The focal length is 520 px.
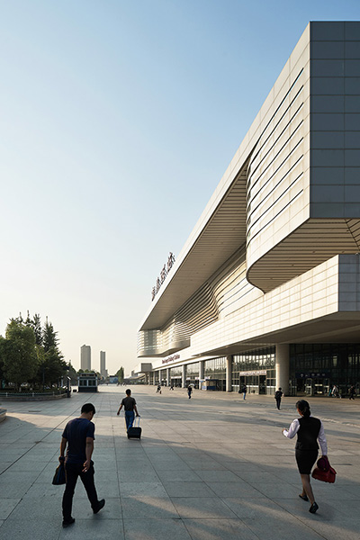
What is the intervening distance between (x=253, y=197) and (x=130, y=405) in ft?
78.9

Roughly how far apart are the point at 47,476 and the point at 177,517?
379 centimetres

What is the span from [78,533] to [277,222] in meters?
26.9

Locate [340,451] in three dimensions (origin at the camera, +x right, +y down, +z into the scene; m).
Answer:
(4.29, 4.84, 13.93)

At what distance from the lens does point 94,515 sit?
23.3ft

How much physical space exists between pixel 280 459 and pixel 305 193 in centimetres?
1815

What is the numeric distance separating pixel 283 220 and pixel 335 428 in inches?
539

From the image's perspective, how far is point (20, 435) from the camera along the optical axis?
54.2 ft

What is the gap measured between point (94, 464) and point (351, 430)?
40.4 ft

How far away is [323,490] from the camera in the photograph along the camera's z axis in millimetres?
8938

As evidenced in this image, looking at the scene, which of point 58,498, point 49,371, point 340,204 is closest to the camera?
point 58,498

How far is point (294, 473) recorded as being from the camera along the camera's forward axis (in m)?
10.2

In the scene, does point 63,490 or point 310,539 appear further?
point 63,490

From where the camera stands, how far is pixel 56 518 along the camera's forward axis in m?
6.96

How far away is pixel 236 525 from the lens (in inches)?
265

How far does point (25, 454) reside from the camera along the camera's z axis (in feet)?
40.7

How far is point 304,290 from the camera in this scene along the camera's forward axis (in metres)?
31.2

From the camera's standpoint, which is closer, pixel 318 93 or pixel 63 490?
pixel 63 490

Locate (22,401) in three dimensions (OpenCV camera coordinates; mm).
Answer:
(-11568, 9657, 38188)

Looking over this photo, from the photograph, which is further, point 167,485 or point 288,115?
point 288,115

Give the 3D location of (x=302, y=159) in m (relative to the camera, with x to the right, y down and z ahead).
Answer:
(6.67, -5.98, 28.30)

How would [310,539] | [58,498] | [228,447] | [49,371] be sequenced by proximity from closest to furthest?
[310,539], [58,498], [228,447], [49,371]

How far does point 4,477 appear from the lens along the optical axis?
963cm
